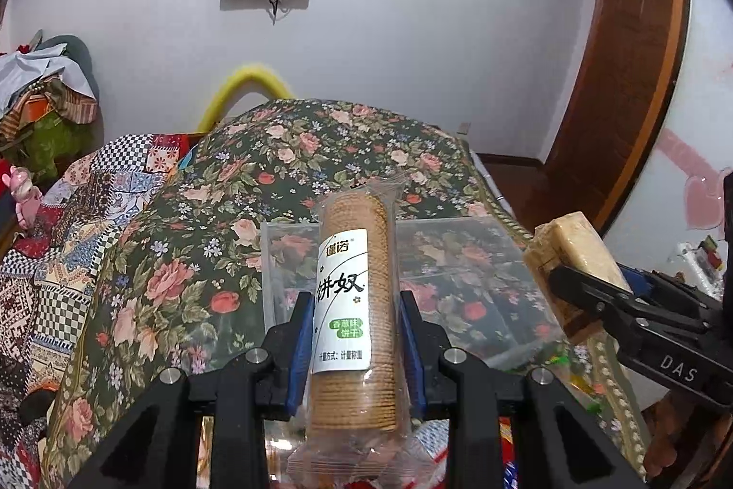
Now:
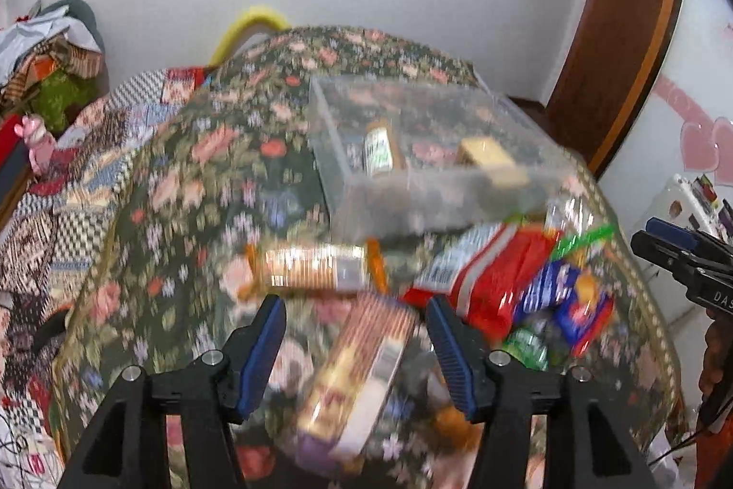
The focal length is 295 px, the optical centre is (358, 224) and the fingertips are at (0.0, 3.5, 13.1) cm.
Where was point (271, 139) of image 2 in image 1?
[224, 289]
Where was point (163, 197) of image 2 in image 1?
[122, 331]
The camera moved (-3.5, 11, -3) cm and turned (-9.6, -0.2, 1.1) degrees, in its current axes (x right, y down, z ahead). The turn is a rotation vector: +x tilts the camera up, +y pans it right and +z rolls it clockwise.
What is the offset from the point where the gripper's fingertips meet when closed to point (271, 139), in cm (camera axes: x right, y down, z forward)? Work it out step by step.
Match in image 1: (224, 289)
Lens distortion: too large to triangulate
Depth by eye ≈ 30.0 cm
Right of the camera ≈ -9.3 cm
Down from the camera ≈ -9.2 cm
Offset = (right, down, depth) - fingertips = (-9.3, -9.2, 30.0) - (0.0, 3.5, 13.1) = (-9.3, -12.7, 16.9) cm
Between the fingers? no
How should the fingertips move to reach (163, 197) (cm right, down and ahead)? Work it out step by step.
Match in image 1: (122, 331)
Lens distortion: too large to triangulate
Depth by eye ≈ 26.6 cm
Right of the camera ≈ -21.0 cm
Down from the camera ≈ -3.0 cm
Offset = (right, down, depth) - fingertips = (-21.0, -3.0, 26.6) - (0.0, 3.5, 13.1) = (-21.0, -6.5, 13.5) cm
Between the fingers? no
